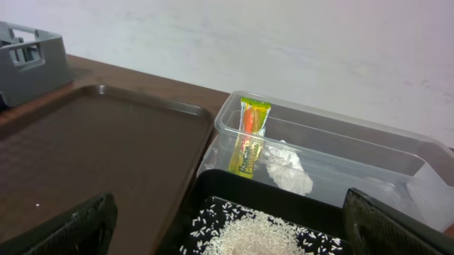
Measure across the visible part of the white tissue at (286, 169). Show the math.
True span ≈ 4.5 cm
Opposite edges: (272, 178), (299, 161)
Apparent span = √((299 - 272)² + (178 - 161)²) = 32 px
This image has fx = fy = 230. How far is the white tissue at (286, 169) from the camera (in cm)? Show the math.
Distance = focal length · true span / apparent span = 230 · 4.5 / 32 = 32.3 cm
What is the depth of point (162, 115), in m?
0.467
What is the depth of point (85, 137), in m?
0.372
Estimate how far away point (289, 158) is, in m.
0.316
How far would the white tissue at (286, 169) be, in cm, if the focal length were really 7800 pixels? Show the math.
Distance = focal length · true span / apparent span = 7800 · 4.5 / 32 = 1096.9 cm
